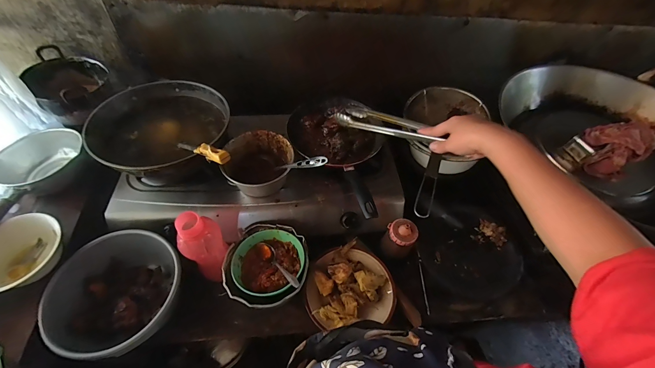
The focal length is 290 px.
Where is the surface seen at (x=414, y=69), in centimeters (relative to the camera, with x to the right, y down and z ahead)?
(25.0, -33.1, 82.8)

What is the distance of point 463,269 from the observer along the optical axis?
0.70 metres

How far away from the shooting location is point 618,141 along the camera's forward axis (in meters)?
0.69

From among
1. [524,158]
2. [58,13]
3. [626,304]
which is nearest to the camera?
[626,304]

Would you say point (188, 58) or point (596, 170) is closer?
point (596, 170)

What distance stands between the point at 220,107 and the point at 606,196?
996 millimetres

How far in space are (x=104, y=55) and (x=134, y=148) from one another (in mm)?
428

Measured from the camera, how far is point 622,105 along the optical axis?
2.841ft

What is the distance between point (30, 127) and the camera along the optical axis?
70.1 cm

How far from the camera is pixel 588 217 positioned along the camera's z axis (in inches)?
13.27

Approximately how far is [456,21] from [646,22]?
569 millimetres

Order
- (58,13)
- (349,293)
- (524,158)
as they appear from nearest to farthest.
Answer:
(524,158)
(349,293)
(58,13)

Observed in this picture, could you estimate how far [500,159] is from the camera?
0.39 metres

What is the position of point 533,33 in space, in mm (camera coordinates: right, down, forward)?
(581, -424, 809)

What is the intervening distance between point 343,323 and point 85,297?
21.29 inches

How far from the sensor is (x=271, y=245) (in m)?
0.68

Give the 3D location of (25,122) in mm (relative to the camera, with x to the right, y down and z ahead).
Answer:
(-712, -145, 678)

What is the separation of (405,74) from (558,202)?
582 millimetres

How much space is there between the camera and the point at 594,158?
2.337ft

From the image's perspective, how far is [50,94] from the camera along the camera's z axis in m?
0.73

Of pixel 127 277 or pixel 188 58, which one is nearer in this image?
pixel 127 277

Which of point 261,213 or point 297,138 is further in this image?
point 297,138

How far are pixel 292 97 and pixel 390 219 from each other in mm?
449
